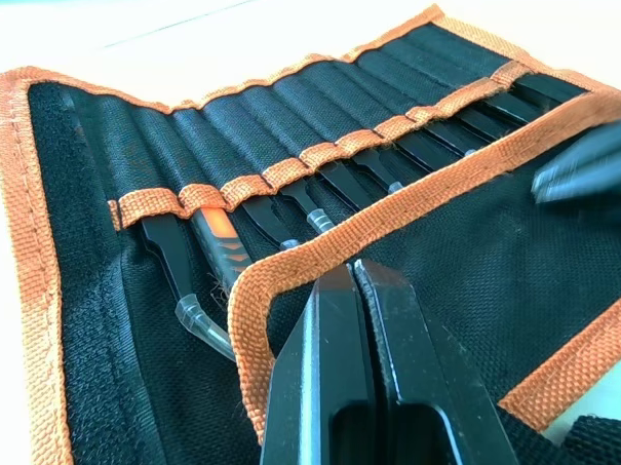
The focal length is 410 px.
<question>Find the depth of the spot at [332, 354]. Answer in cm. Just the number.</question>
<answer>6.4</answer>
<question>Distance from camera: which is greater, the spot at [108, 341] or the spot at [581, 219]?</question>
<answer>spot at [581, 219]</answer>
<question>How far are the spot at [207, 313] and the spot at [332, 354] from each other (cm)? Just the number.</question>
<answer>4.1</answer>
